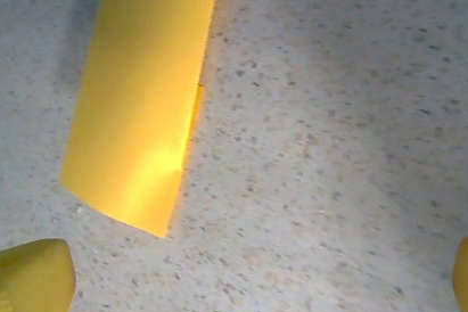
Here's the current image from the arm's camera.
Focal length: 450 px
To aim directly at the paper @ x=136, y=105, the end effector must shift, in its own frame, down.
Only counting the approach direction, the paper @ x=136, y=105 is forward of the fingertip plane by 16 centimetres.
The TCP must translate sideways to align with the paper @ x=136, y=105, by 7 centimetres left.
